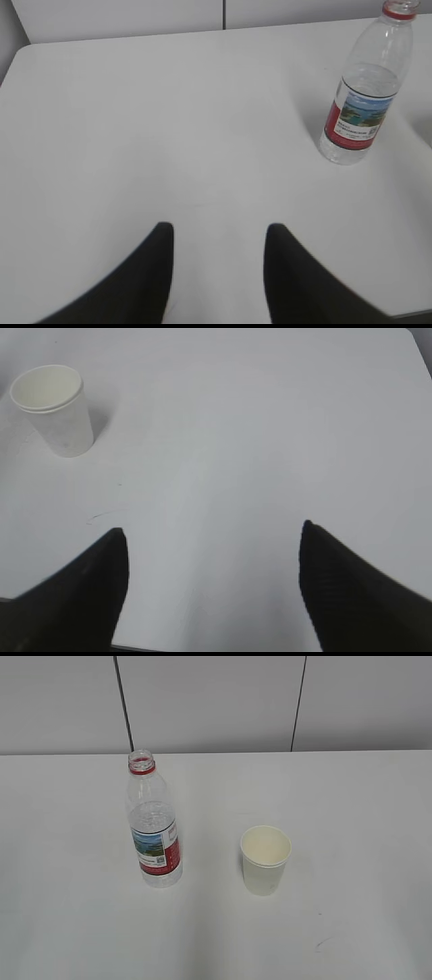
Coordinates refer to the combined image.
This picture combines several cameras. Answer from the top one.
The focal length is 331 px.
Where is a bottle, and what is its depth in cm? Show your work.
Position in the image: (364, 88)
Edges: (343, 65), (397, 91)
Apparent span = √((397 - 343)² + (91 - 65)²) = 60 px
True span ≈ 6.4 cm
Distance = focal length · true span / apparent span = 331 · 6.4 / 60 = 35.3 cm
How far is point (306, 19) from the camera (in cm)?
73.2
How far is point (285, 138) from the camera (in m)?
0.480
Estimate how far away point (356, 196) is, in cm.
41.2
